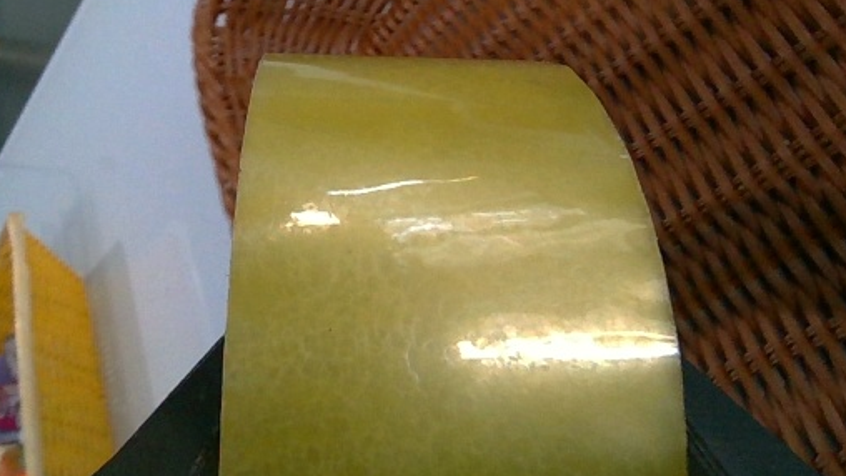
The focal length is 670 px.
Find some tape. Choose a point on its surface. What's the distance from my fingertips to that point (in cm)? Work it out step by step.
Where the fingertips would meet: pixel (430, 316), depth ~ 10.0 cm
Tape: pixel (453, 371), depth ~ 6.9 cm
Forward = object depth - fingertip depth = 6.9 - 10.0 = -3.1 cm
Right of the fingertips ~ 0.0 cm
Down from the fingertips ~ -0.1 cm
Straight-line distance = sqrt(forward**2 + right**2 + down**2) = sqrt((-3.1)**2 + 0.0**2 + (-0.1)**2) = 3.1 cm
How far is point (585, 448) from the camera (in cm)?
6.8
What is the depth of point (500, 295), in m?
0.072
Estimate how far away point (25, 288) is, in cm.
42.6
